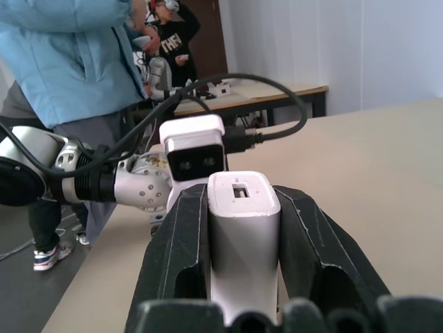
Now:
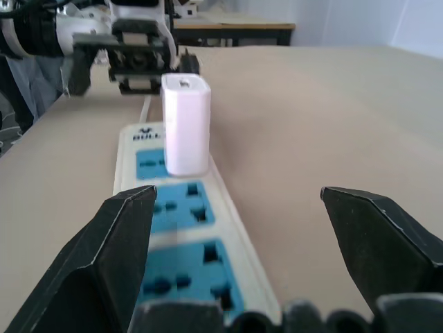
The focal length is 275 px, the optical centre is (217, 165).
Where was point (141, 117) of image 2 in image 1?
hidden
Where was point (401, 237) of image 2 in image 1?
on the gripper
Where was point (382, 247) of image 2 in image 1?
on the gripper
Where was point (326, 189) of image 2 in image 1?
on the gripper
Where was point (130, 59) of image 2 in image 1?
hidden
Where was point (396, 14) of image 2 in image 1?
[441, 66]
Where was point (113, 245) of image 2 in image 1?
on the gripper
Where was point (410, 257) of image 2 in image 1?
on the gripper
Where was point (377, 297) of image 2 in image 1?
on the gripper
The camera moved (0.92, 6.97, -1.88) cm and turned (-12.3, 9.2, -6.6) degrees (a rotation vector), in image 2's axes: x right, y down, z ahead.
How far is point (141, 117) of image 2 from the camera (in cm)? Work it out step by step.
Match in image 1: hidden, so can't triangulate
Estimated depth ≈ 32.7 cm
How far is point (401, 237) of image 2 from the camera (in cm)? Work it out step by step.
Match in image 1: it moves with the camera, so can't triangulate
Estimated depth ≈ 6.4 cm
